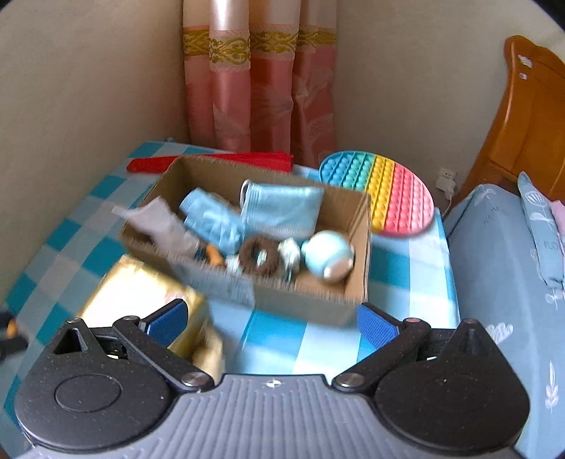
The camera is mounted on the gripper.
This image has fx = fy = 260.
Does the pale blue soft toy near x=328, y=254 have a width above 11 cm?
Answer: nope
How must the box near x=310, y=300 translate in the camera frame (left/right, up/down, forward/back) to arrive where the brown scrunchie near x=251, y=246 is?
Answer: 5.2 cm to the left, 4.3 cm up, 5.6 cm forward
